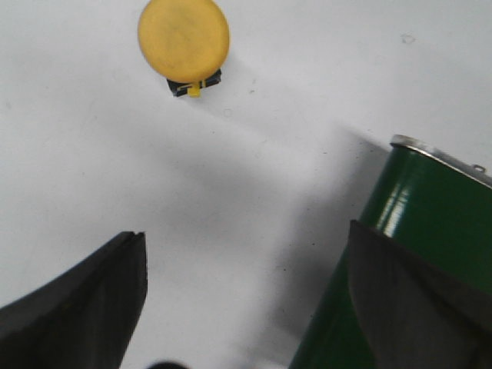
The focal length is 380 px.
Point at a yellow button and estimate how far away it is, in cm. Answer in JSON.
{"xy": [183, 34], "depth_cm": 15.6}
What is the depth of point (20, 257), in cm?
22.7
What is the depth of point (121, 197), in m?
0.232
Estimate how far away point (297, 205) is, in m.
0.247
